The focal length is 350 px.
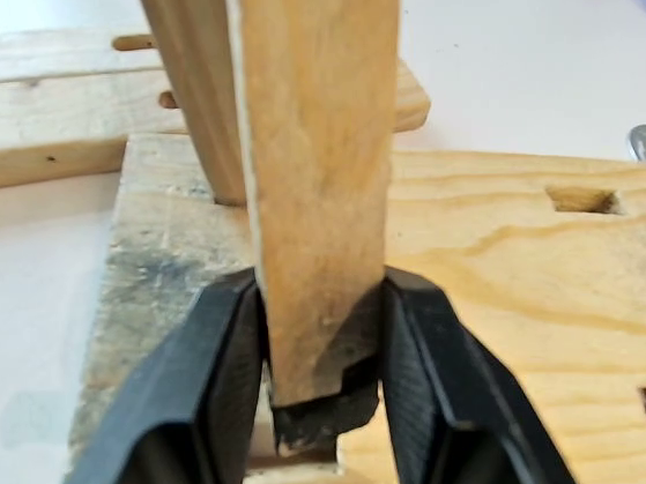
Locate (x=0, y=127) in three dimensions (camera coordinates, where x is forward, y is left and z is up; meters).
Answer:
(0.131, 0.122, 0.043)

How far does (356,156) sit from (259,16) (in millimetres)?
29

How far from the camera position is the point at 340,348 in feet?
0.269

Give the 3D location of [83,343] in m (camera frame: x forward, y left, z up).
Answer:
(0.111, 0.079, -0.033)

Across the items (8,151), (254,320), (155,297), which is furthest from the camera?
(8,151)

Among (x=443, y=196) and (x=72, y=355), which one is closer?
(x=72, y=355)

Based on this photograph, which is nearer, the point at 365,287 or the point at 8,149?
the point at 365,287

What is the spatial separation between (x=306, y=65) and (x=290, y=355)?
6.0 cm

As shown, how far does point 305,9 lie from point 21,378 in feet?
0.419

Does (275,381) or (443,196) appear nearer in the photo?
(275,381)

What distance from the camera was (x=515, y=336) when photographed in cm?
11.7

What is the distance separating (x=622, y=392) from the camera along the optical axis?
0.373ft

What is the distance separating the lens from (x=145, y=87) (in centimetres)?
15.2

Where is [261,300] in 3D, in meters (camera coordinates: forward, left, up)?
(0.079, 0.014, -0.014)

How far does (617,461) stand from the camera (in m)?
0.103

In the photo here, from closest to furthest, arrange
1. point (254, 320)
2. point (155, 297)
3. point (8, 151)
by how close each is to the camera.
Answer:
point (254, 320) → point (155, 297) → point (8, 151)

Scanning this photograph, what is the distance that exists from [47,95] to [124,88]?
0.029m

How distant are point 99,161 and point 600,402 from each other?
0.198 m

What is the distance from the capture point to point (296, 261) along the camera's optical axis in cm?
7.4

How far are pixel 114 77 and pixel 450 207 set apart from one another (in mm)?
151

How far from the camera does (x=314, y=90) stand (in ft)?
0.221

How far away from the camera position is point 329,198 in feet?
0.239

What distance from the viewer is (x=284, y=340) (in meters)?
0.078
